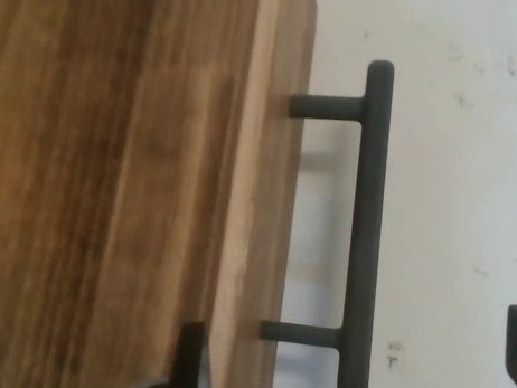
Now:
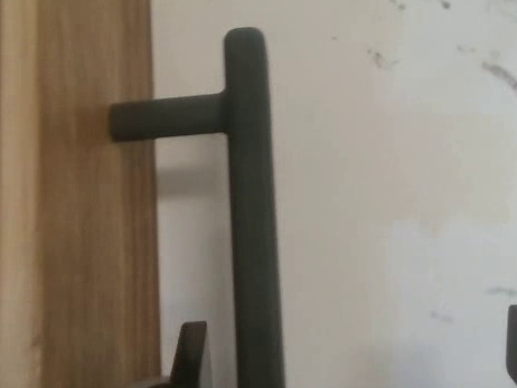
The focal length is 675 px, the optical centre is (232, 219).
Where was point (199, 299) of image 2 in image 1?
[315, 239]
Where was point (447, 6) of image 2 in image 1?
[513, 74]
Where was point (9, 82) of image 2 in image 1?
[263, 60]
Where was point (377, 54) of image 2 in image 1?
[461, 98]
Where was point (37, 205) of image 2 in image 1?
[265, 128]
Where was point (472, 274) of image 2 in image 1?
[506, 247]
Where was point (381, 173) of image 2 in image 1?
[452, 175]
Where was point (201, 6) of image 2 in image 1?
[345, 52]
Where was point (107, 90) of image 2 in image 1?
[291, 85]
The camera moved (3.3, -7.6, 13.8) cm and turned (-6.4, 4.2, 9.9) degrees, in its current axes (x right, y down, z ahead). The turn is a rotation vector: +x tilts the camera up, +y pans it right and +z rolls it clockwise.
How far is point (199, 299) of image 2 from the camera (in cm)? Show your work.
Match in image 1: (315, 239)
Lens distortion: small
Corrected for the turn = (315, 239) rotated by (6.4, -4.2, -9.9) degrees = (261, 154)
Shift in y = 154 - 299 = -145 px
Pixels from centre = 154 - 219 = -65 px
Depth = (focal length * move down - pixels from centre * move ahead) / shift = (675 * (-7.6) - (-65) * 13.8) / (-145) = (-5130 - (-897)) / (-145) = -4233 / (-145) = 29.2 cm
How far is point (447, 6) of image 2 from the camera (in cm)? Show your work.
Match in image 1: (513, 74)
Lens distortion: small
Corrected for the turn = (513, 74) rotated by (6.4, -4.2, -9.9) degrees = (430, -45)
Shift in y = -45 - 6 = -51 px
Pixels from centre = -45 - 219 = -264 px
Depth = (focal length * move down - pixels from centre * move ahead) / shift = (675 * (-7.6) - (-264) * 13.8) / (-51) = (-5130 - (-3643.2)) / (-51) = -1486.8 / (-51) = 29.2 cm
